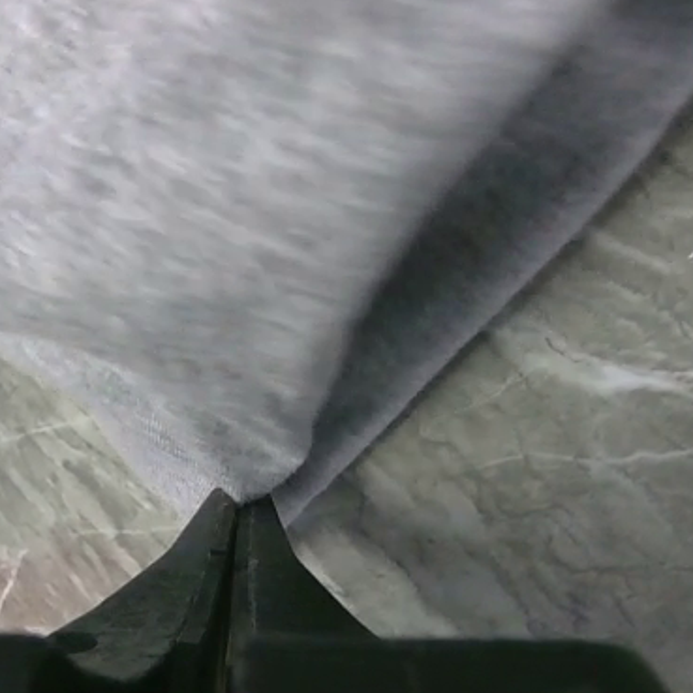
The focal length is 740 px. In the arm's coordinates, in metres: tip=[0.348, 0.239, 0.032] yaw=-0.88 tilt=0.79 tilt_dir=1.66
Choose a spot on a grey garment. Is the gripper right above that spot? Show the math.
Grey garment: at (166, 184)
Where the gripper would land: (288, 477)
Error right in the picture ≈ -0.012 m
Error up in the picture ≈ 0.061 m
Picture right, in the arm's axes = (cos(yaw), sin(yaw)) = (cos(-0.88), sin(-0.88)) = (0.637, -0.771)
Picture up, in the arm's axes = (-sin(yaw), cos(yaw)) = (0.771, 0.637)
Move = error right × picture right + error up × picture up = -0.012 × (0.637, -0.771) + 0.061 × (0.771, 0.637) = (0.039, 0.048) m
New position = tip + move = (0.348, 0.239) + (0.039, 0.048) = (0.387, 0.287) m
Distance to move = √(0.039² + 0.048²) = 0.062 m
Lined up (within 0.02 m)? 0.062 ≥ 0.02, so no
